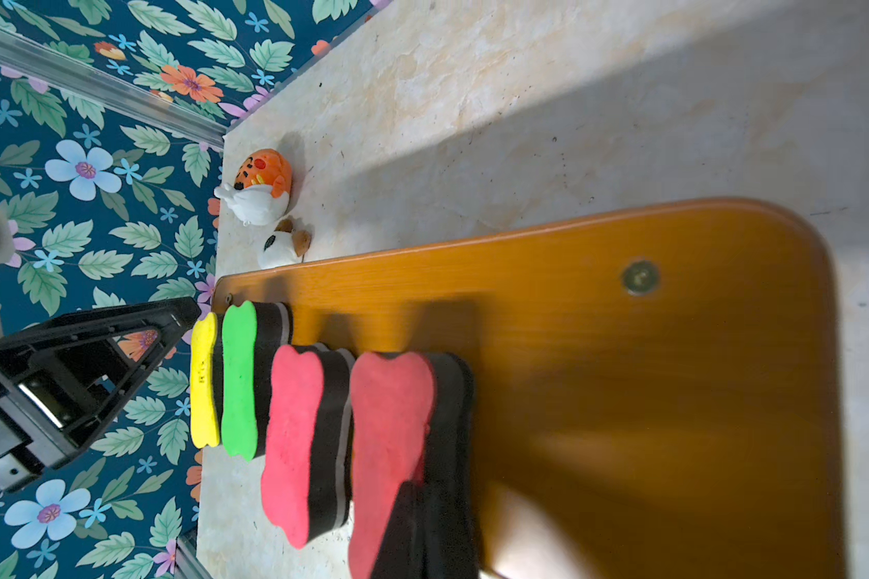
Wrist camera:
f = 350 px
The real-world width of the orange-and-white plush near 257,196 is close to 93 mm.
